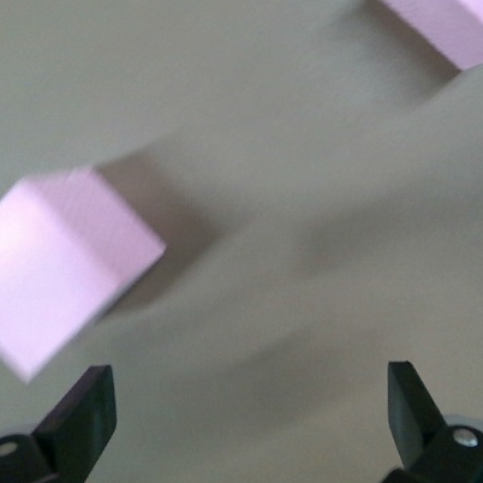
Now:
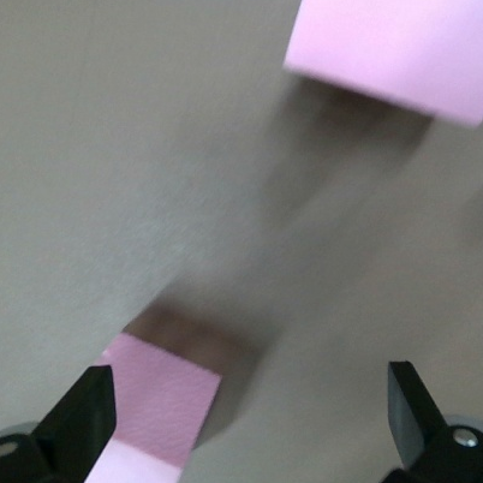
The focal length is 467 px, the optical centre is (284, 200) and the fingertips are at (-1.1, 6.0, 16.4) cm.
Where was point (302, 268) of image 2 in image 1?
[291, 165]
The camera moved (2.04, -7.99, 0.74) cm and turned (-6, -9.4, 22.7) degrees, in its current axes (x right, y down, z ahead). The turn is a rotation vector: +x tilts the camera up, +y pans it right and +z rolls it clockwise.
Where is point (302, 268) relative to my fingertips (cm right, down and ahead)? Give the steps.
Match in image 1: (291, 165)
Lens distortion: small
Corrected for the turn = (291, 165) rotated by (6, 9.4, -22.7) degrees = (343, 100)
Parallax in y = 100 - 268 = -168 px
Pixels from centre = 100 - 200 = -100 px
Depth = (focal length * move down - pixels from centre * move ahead) / parallax = (467 * (-7.99) - (-100) * 0.74) / (-168) = (-3731.33 - (-74)) / (-168) = -3657.33 / (-168) = 21.8 cm
Right of the camera = (x - centre x) * depth / focal length = (302 - 284) * 21.8 / 467 = 0.8 cm
Down from the camera = (y - centre y) * depth / focal length = (268 - 200) * 21.8 / 467 = 3.2 cm
Offset = (right, down, depth) - fingertips = (0.8, 3.2, 21.8) - (-1.1, 6.0, 16.4) = (1.9, -2.8, 5.4) cm
If I closed now, would that point be between the fingertips? no
